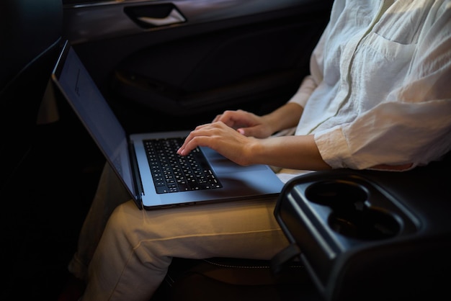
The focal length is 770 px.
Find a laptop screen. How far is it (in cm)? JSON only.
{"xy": [94, 112], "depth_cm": 119.6}
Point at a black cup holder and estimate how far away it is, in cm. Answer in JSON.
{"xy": [353, 210], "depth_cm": 103.5}
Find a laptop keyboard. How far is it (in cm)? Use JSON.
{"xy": [178, 167], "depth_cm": 125.5}
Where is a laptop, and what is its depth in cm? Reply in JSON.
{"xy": [151, 158], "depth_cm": 129.7}
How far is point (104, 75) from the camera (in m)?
1.482
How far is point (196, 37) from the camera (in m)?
1.505
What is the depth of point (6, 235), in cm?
124.7
